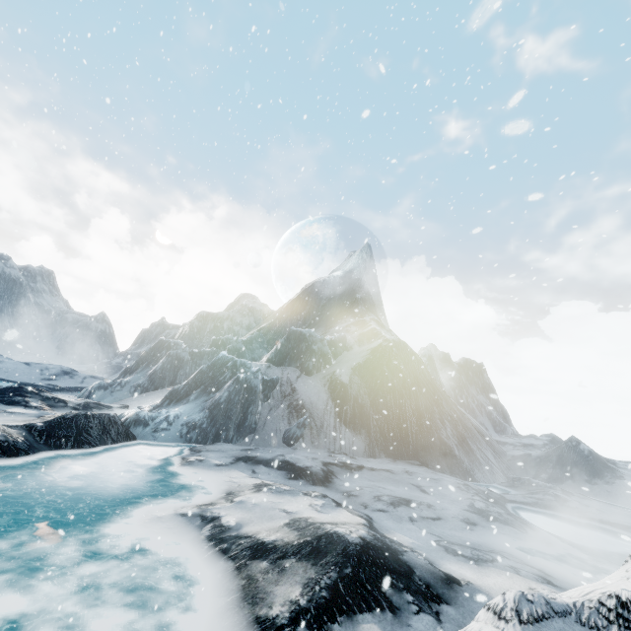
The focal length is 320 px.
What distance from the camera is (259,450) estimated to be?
54.6 ft

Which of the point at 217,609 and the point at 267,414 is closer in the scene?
the point at 217,609

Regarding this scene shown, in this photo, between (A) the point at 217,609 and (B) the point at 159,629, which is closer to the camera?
(B) the point at 159,629

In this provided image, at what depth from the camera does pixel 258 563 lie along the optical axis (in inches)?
245

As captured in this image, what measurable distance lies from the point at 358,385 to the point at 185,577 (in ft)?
70.6

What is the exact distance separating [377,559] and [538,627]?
9.27 ft

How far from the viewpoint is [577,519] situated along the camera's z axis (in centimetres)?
1544

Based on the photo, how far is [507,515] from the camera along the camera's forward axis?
42.5ft

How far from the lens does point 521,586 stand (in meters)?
7.03

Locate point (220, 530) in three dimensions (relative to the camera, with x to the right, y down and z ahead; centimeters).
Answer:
(-225, 509, 746)

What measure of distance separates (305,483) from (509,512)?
9171mm

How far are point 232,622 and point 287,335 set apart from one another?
26378 mm

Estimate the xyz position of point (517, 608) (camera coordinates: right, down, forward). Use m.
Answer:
(2.82, 4.10, 4.41)

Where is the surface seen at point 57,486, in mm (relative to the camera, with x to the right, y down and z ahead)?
(-7923, 5257, 9695)

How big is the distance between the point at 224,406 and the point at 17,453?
10.9m

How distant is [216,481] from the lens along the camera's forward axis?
38.9 feet

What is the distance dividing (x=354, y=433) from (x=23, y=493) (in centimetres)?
1800

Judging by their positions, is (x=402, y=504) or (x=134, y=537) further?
(x=402, y=504)

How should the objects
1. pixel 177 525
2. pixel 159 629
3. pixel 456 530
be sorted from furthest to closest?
1. pixel 456 530
2. pixel 177 525
3. pixel 159 629

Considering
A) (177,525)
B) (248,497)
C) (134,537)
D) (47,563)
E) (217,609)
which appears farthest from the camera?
(248,497)

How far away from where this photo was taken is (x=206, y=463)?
1380cm

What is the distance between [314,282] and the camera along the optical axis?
53500mm

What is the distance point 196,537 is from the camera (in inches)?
284
